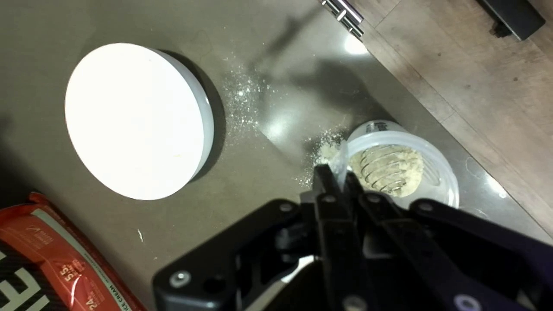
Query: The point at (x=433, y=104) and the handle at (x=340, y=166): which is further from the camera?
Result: The point at (x=433, y=104)
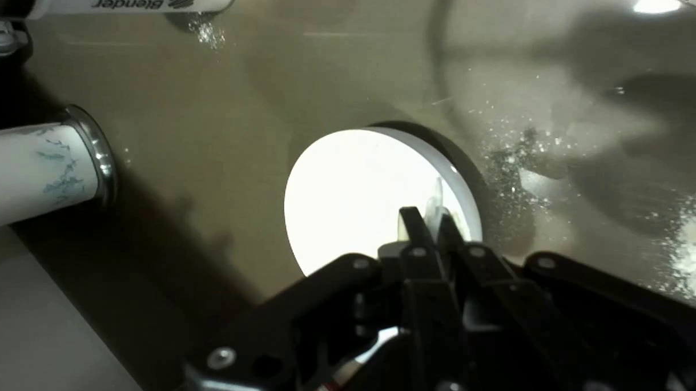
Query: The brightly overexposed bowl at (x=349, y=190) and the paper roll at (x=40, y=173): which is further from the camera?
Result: The paper roll
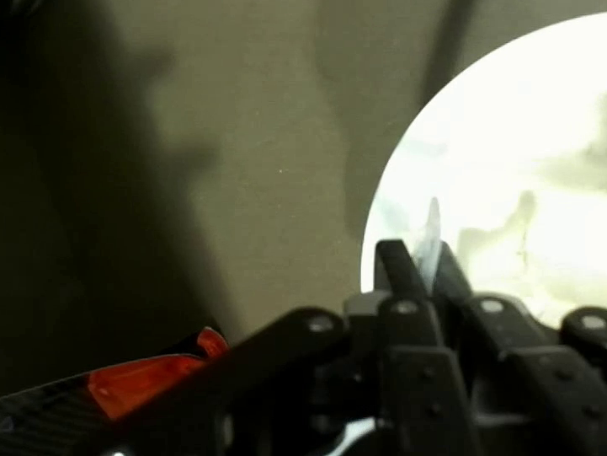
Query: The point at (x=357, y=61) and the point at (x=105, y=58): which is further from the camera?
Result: The point at (x=105, y=58)
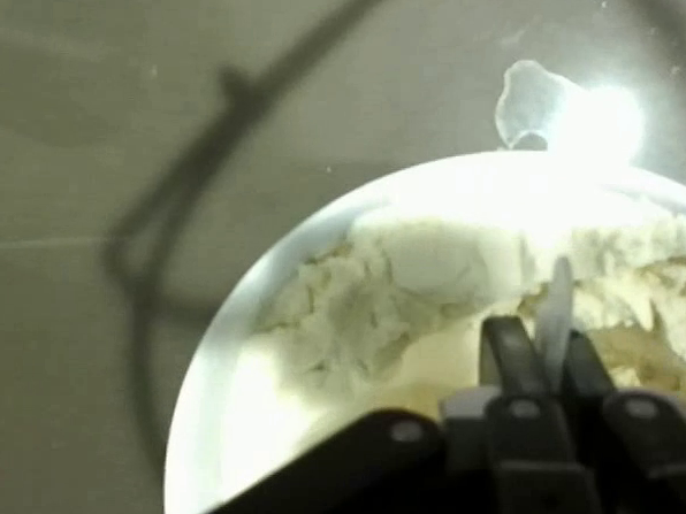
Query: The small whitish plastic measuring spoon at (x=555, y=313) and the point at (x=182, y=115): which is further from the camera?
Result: The point at (x=182, y=115)
